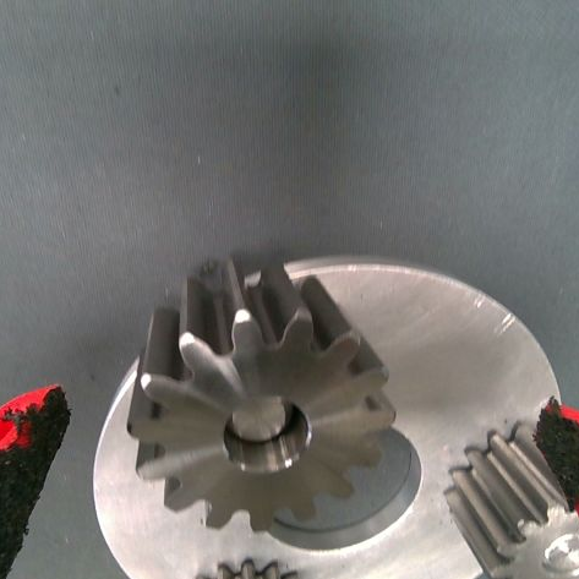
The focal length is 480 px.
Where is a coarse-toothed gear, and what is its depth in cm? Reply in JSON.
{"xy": [258, 400], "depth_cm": 8.4}
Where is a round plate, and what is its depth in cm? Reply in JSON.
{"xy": [470, 372], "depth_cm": 12.4}
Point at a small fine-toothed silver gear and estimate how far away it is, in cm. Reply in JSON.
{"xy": [523, 533], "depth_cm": 11.6}
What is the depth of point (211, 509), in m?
0.096
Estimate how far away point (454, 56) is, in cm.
10.5
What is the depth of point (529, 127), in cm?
11.3
